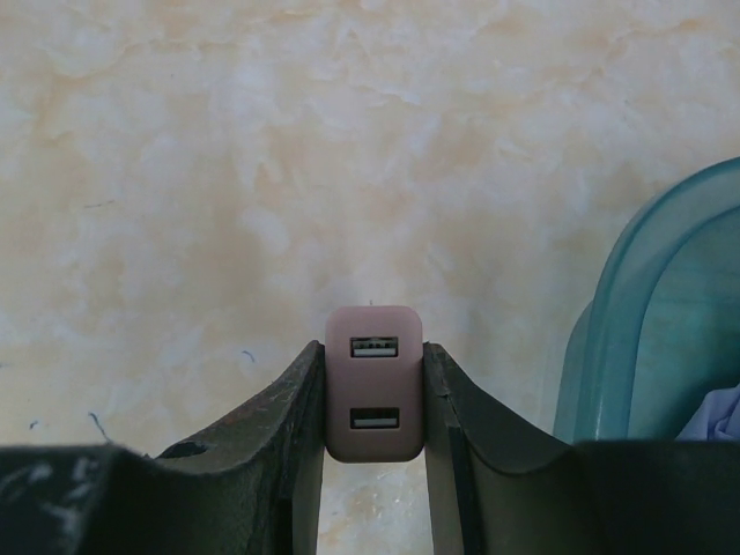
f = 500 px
The estimated depth of the spot at pixel (497,67) from the camera is 25 centimeters.
The depth at the spot at pixel (317,140) is 24 centimeters.
The distance from the camera to the spot at pixel (60,186) is 23 centimeters.
The camera is separated from the spot at pixel (97,342) by 22 centimeters.
Seen from the camera, the spot at pixel (533,234) lies at a depth of 24 centimeters.
From where the picture was taken, the spot at pixel (50,297) is about 22 centimeters away.
The spot at pixel (244,343) appears at a camera distance of 22 centimeters.
The vector from the spot at pixel (533,234) to the spot at pixel (317,140) has a length of 11 centimeters.
